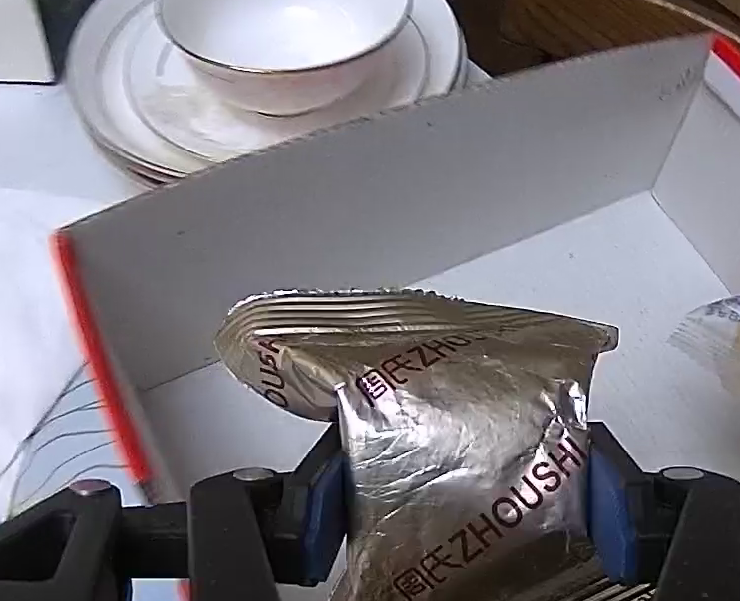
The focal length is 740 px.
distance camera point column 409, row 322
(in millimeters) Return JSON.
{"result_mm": 153}
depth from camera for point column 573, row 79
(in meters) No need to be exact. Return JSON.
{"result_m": 0.27}
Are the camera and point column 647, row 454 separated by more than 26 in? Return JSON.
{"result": false}
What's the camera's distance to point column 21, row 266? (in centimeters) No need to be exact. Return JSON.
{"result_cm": 34}
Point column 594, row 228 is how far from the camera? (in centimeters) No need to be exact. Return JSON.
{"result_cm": 36}
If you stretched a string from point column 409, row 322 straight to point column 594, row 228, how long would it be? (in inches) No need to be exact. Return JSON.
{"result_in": 9}
